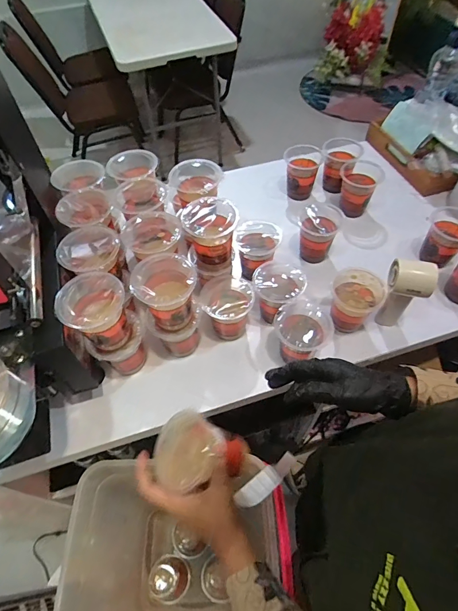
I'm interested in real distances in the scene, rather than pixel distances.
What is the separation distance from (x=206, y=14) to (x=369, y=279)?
6.927 feet

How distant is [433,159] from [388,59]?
1.952m

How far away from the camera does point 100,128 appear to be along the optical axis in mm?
2100

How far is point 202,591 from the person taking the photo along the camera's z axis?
0.814 meters

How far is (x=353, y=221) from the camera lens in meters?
0.838

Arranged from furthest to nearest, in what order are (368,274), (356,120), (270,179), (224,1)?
(356,120) > (224,1) > (270,179) > (368,274)

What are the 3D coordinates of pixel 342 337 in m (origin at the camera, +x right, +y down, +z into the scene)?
(0.209, 0.060, 0.673)

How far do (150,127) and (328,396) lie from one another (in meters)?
2.212

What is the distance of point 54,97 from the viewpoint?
83.54 inches

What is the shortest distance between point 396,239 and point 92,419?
2.317ft

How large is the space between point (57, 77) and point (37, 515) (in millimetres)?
2232

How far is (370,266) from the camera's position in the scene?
757 millimetres

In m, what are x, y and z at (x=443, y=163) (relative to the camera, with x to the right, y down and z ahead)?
(0.486, -0.321, 0.829)

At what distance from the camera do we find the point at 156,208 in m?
0.595

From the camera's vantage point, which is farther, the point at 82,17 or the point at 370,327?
the point at 82,17

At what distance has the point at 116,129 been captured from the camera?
2.065m

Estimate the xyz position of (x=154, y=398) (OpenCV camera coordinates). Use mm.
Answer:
(-129, 159, 628)

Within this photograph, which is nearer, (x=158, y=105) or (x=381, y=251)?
(x=381, y=251)

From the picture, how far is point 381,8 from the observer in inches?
84.63

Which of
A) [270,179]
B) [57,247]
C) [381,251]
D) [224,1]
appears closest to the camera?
[57,247]

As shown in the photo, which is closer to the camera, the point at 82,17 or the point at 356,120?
the point at 82,17

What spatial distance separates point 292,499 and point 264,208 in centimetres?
104.8

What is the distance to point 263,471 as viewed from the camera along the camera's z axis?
596 mm
